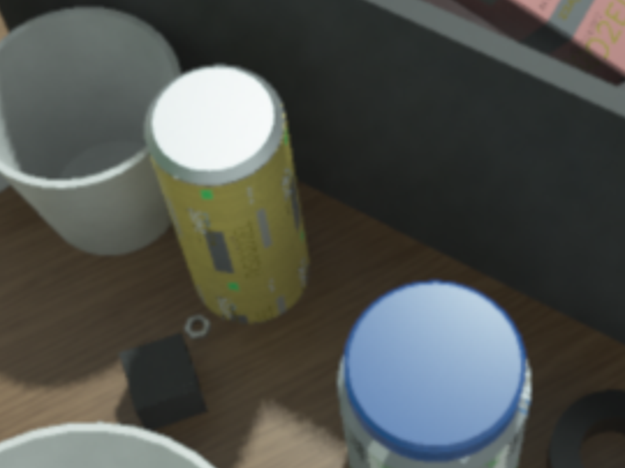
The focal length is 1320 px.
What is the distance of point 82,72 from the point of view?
0.61 meters

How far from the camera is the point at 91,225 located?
1.927 ft

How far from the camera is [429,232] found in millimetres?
604

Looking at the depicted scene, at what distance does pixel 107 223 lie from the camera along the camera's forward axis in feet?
1.93

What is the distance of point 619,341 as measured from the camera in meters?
0.59

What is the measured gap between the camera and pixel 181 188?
0.50m
